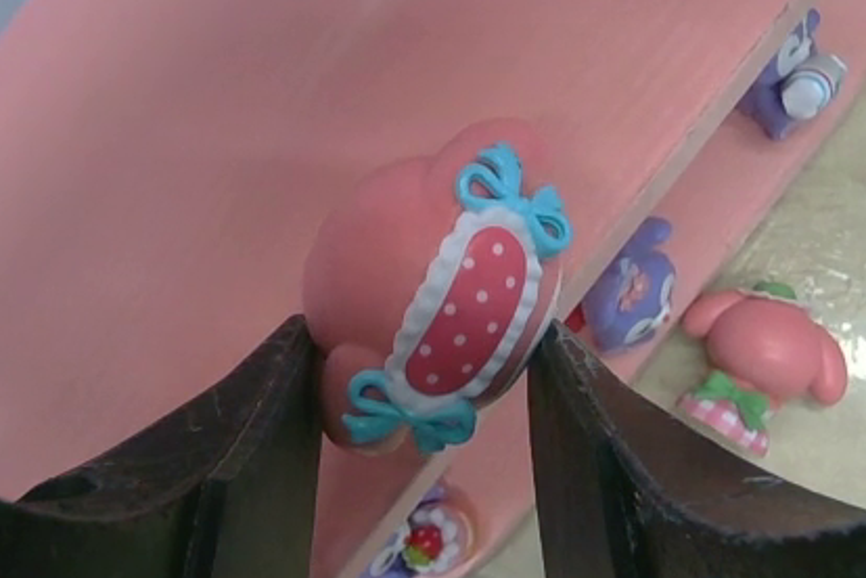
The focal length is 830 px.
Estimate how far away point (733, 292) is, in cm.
31.2
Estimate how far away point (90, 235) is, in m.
0.209
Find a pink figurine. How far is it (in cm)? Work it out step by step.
Pixel: (775, 359)
Edges: (695, 301), (783, 402)
Span in pixels = sqrt((783 - 695)^2 + (402 - 301)^2) = 134 px
True span ≈ 4.8 cm
Depth = focal length * true span / span in pixels = 830 * 4.8 / 134 = 29.7 cm
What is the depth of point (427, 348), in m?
0.116
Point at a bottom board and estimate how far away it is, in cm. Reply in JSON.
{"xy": [741, 172], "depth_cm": 31.7}
